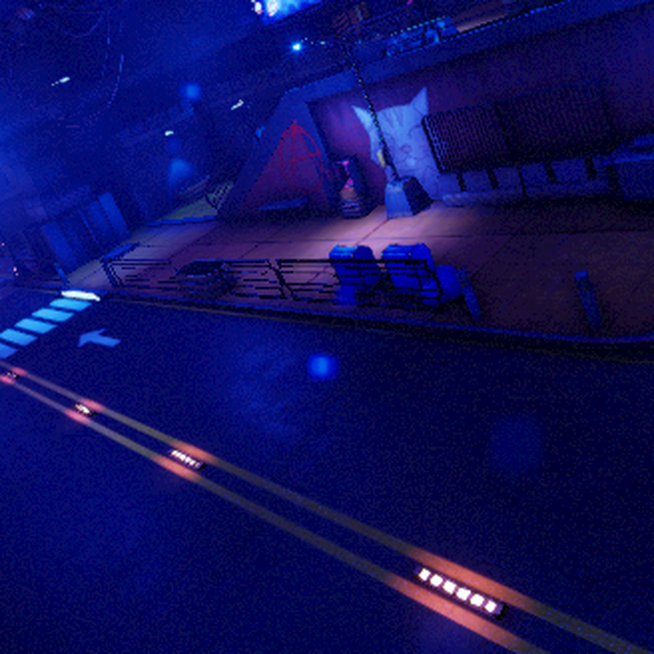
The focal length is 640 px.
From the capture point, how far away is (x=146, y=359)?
1809 centimetres

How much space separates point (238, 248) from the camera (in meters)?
23.6

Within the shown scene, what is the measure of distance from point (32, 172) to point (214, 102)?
420 inches

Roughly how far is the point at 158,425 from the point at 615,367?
9.19m

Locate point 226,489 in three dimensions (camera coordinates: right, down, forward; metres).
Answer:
(-1.85, 2.74, 11.79)

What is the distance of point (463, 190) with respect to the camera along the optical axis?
61.3ft

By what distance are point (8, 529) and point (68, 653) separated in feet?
14.1

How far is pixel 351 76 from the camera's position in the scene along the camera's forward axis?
744 inches

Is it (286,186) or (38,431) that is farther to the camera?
(286,186)

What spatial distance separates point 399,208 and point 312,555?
12351mm

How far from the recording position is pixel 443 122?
1826cm

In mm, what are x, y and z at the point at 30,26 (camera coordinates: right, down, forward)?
(-11007, -11109, 21003)

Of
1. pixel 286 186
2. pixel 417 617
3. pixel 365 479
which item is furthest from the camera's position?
pixel 286 186

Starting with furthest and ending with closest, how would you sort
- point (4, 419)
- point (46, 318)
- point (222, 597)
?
point (46, 318)
point (4, 419)
point (222, 597)

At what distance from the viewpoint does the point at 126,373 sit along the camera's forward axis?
17752 millimetres

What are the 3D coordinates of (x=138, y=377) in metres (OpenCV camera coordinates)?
(-5.15, 1.27, 17.24)

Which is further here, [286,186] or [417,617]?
[286,186]

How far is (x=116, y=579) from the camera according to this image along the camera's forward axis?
10.8 meters

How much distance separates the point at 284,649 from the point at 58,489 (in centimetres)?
724

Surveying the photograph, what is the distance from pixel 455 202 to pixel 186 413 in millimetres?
9883

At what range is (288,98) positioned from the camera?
2115 cm

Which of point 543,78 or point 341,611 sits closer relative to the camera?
point 341,611

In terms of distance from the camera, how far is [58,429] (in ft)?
53.4
